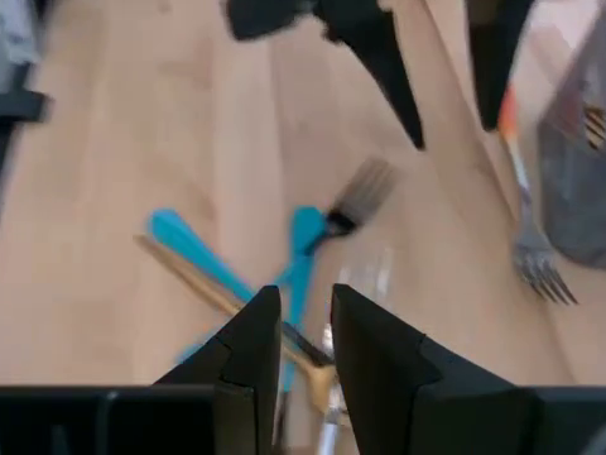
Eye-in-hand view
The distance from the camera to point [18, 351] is 21.7cm.
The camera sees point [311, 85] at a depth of 31.2cm.
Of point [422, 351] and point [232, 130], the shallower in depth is point [422, 351].
